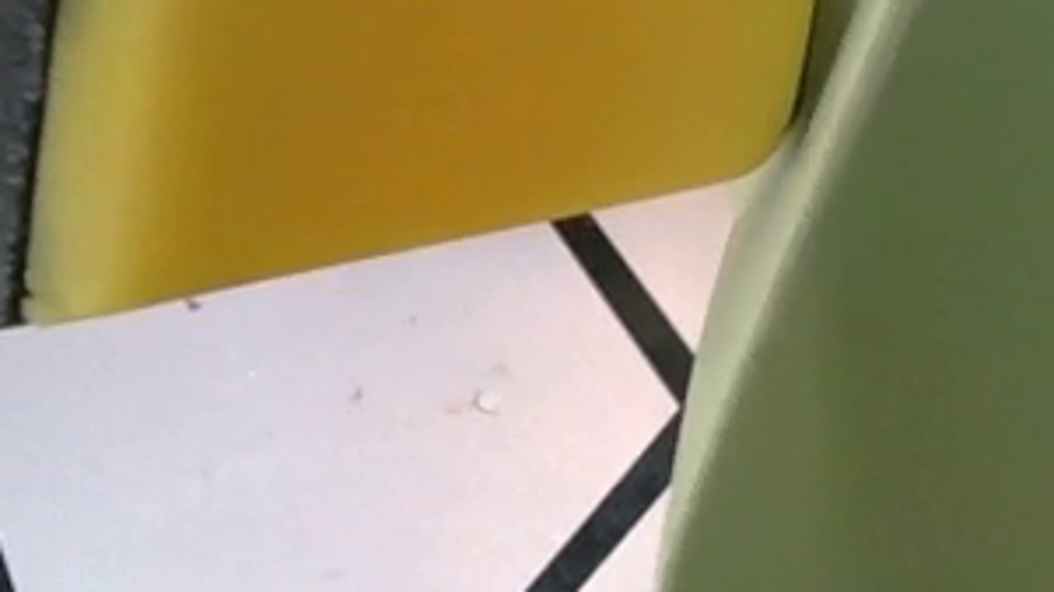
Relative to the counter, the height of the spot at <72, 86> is 6.3 cm.
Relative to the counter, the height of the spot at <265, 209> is 5.6 cm.
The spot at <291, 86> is 5.6 cm above the counter.
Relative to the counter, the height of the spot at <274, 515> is 0.0 cm.
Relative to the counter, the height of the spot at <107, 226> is 6.1 cm.
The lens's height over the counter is 9.1 cm.
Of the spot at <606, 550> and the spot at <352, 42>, the spot at <352, 42> is higher.
